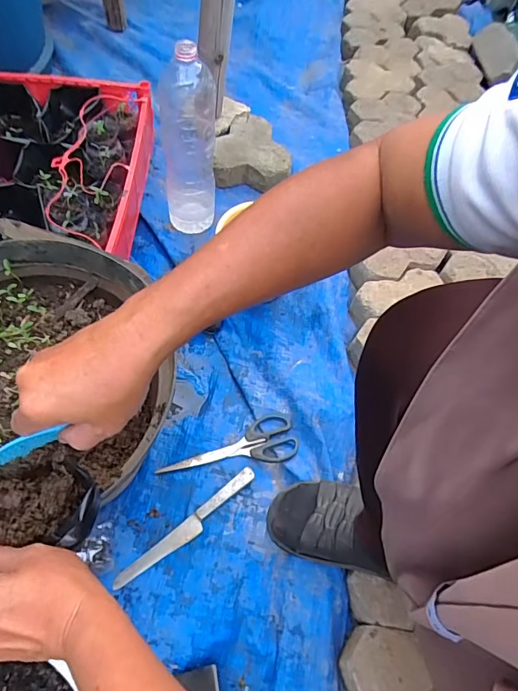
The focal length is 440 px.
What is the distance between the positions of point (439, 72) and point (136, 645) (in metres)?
1.387

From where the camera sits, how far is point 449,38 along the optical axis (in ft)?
4.228

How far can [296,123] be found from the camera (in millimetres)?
1058

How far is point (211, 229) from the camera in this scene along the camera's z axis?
2.860 ft

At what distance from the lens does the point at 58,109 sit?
35.42 inches

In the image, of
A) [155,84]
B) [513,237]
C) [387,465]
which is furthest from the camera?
[155,84]

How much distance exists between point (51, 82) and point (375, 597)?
106.9 cm

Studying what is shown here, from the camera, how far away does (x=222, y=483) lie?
24.28 inches

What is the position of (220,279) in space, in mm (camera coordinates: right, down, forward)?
(-25, -41, 279)

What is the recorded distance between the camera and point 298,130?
1.046 meters

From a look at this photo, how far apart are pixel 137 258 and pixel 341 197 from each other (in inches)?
23.42

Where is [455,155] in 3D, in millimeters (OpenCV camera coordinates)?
(101, -100, 247)

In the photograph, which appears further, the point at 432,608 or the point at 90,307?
the point at 90,307

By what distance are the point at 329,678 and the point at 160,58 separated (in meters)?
1.333

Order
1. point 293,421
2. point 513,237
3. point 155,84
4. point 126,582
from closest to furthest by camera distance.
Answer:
point 513,237 < point 126,582 < point 293,421 < point 155,84

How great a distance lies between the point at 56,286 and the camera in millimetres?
550

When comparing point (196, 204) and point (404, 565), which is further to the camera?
point (196, 204)

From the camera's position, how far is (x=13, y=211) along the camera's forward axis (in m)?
0.727

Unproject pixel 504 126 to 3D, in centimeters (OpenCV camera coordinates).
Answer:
(11.6, -10.5, 22.7)

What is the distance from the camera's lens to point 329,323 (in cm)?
76.3

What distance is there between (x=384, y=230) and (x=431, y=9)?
1.424 metres

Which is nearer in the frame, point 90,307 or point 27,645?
point 27,645

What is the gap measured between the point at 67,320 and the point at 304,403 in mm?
354
